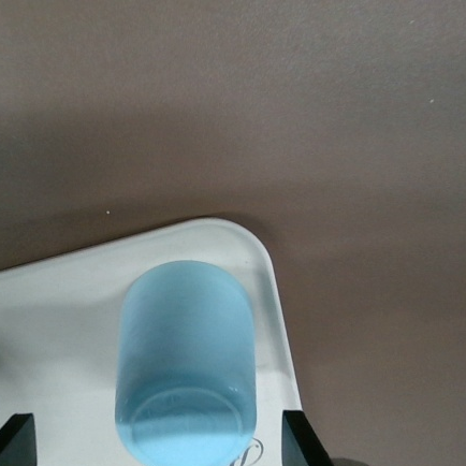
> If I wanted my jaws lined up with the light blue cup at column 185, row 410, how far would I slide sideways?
1.0 centimeters to the right
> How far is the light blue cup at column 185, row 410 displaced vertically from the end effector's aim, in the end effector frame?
1.3 centimeters up
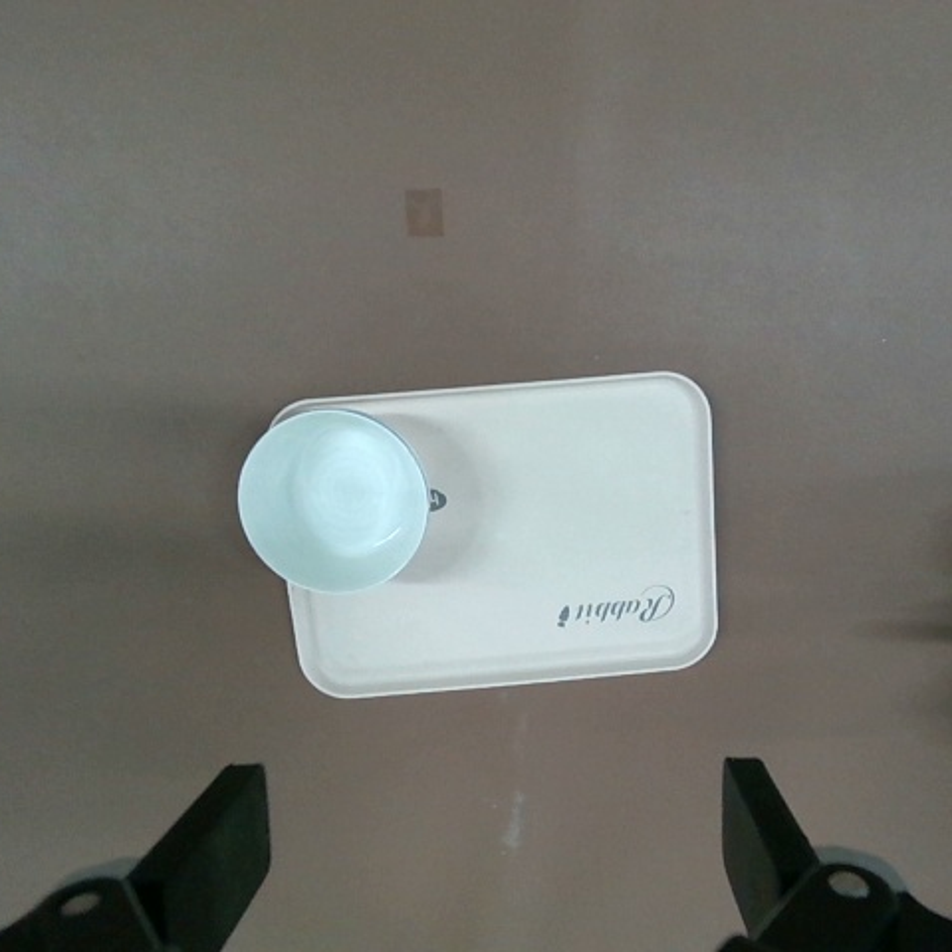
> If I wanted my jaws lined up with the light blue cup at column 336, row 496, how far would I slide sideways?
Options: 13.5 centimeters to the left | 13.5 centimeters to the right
13.5 centimeters to the left
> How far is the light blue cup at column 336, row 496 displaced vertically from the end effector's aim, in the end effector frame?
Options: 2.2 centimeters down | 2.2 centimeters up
2.2 centimeters up
